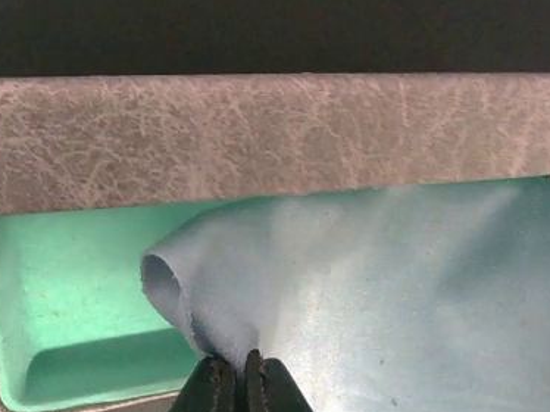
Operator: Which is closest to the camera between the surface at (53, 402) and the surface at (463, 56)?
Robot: the surface at (53, 402)
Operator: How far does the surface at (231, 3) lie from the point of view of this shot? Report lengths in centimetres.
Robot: 16.4 centimeters
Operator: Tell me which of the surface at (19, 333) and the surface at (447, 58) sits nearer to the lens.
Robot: the surface at (19, 333)
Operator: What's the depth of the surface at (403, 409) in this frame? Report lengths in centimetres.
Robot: 13.7 centimeters
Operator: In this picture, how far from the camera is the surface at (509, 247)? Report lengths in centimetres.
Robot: 13.4 centimeters
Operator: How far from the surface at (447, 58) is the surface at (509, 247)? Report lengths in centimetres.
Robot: 8.1 centimeters
